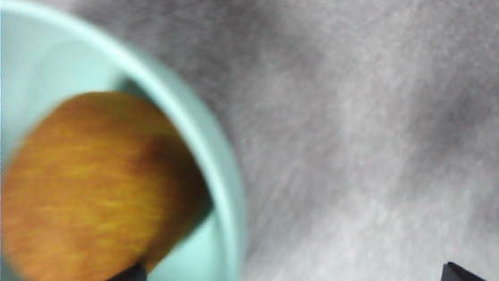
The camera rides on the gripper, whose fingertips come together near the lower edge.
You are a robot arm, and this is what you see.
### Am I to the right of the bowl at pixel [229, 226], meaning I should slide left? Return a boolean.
True

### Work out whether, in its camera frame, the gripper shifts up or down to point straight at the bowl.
Up.

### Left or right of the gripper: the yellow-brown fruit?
Left.

